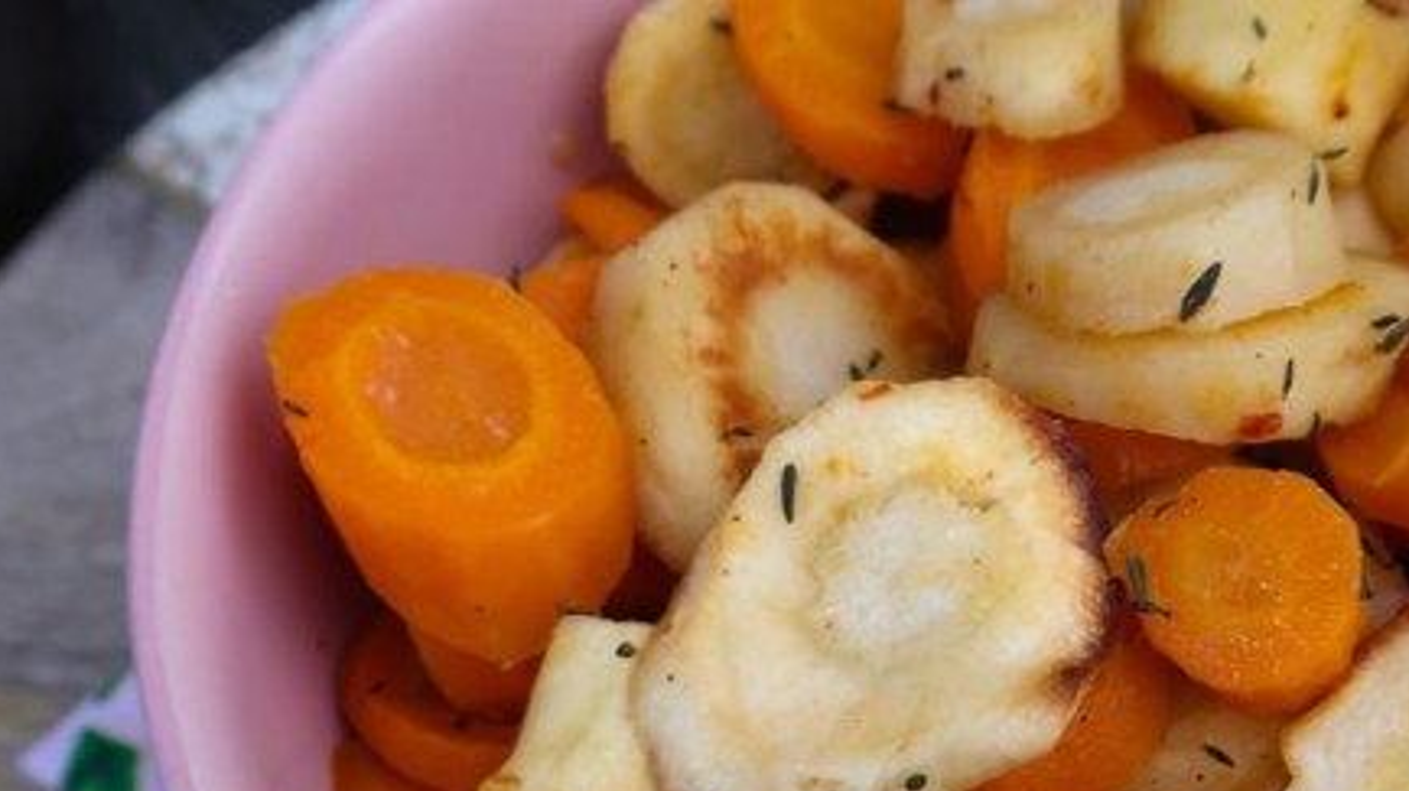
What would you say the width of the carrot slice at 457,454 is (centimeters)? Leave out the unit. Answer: 2.9
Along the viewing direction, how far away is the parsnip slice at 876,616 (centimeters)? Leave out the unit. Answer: 30.6
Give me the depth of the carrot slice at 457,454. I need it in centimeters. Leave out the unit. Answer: 32.0
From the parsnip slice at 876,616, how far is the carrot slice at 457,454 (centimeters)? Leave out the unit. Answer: 4.6
